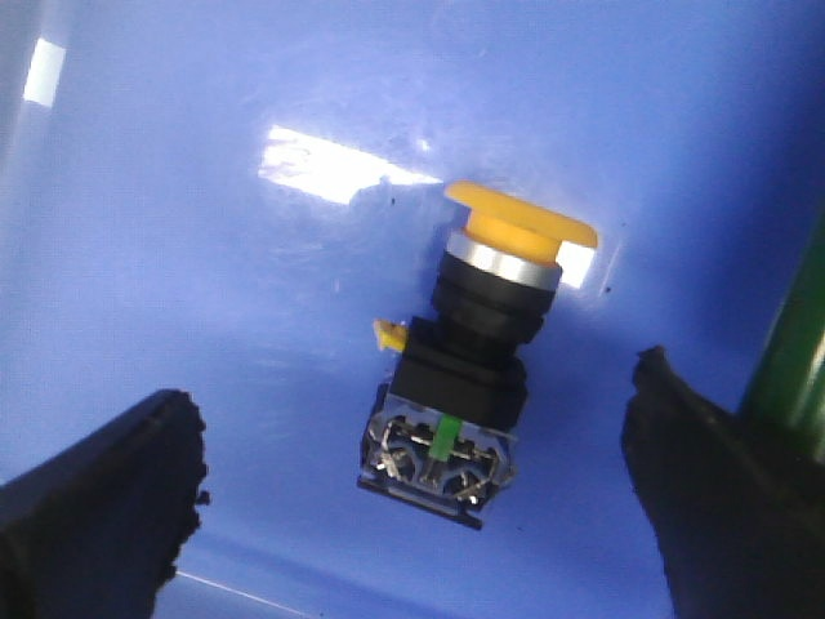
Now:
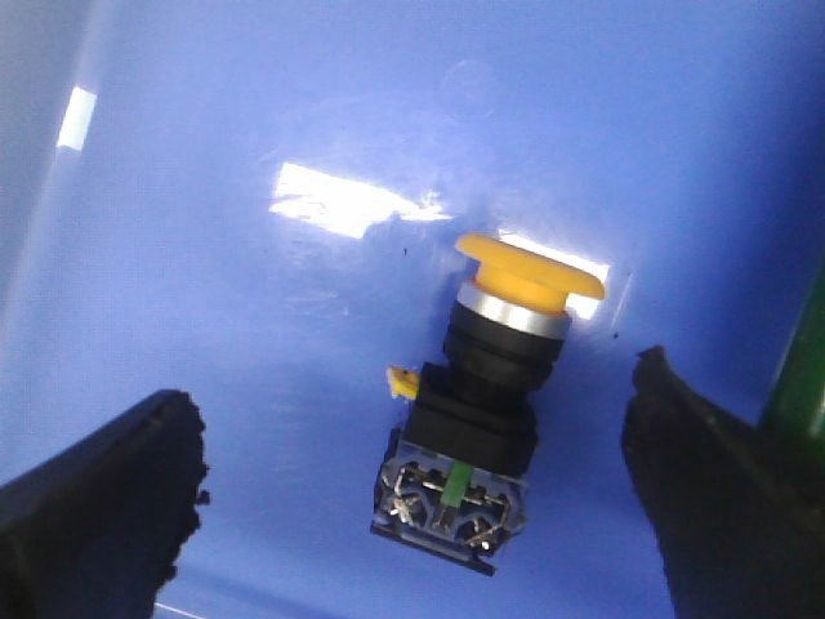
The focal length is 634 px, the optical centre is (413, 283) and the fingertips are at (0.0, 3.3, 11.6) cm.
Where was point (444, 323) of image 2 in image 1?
[432, 275]
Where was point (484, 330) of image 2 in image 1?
[474, 281]
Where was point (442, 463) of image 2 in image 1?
[430, 417]
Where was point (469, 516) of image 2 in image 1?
[457, 470]
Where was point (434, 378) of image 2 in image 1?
[422, 331]
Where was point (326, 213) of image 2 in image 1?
[311, 160]
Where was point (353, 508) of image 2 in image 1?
[340, 464]
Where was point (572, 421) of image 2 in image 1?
[563, 375]
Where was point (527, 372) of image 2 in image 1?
[518, 324]
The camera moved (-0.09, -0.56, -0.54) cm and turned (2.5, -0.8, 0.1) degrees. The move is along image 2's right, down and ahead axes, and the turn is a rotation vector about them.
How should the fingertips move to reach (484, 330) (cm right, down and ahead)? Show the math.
Same point in image 1: (474, 281)
Lens distortion: small
Without the rotation = (474, 281) rotated by (-2.5, 0.8, -0.1) degrees = (483, 309)
Shift in y = 309 − 330 = -21 px
Pixels from centre = 309 − 283 = 26 px
Depth = (focal length × move down − pixels from centre × move ahead) / shift = (634 × (-0.56) − 26 × (-0.54)) / (-21) = (-355.04 − (-14.04)) / (-21) = -341 / (-21) = 16.2 cm
Right of the camera = (x − centre x) × depth / focal length = (484 − 413) × 16.2 / 634 = 1.8 cm
Down from the camera = (y − centre y) × depth / focal length = (330 − 283) × 16.2 / 634 = 1.2 cm
Offset = (right, down, depth) − fingertips = (1.8, 1.2, 16.2) − (0.0, 3.3, 11.6) = (1.8, -2.1, 4.6) cm
Between the fingers? no
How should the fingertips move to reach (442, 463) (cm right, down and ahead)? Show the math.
Same point in image 1: (430, 417)
Lens distortion: small
Without the rotation = (430, 417) rotated by (-2.5, 0.8, -0.1) degrees = (439, 446)
Shift in y = 446 − 463 = -17 px
Pixels from centre = 446 − 283 = 163 px
Depth = (focal length × move down − pixels from centre × move ahead) / shift = (634 × (-0.56) − 163 × (-0.54)) / (-17) = (-355.04 − (-88.02)) / (-17) = -267.02 / (-17) = 15.7 cm
Right of the camera = (x − centre x) × depth / focal length = (442 − 413) × 15.7 / 634 = 0.7 cm
Down from the camera = (y − centre y) × depth / focal length = (463 − 283) × 15.7 / 634 = 4.5 cm
Offset = (right, down, depth) − fingertips = (0.7, 4.5, 15.7) − (0.0, 3.3, 11.6) = (0.7, 1.2, 4.1) cm
Between the fingers? no
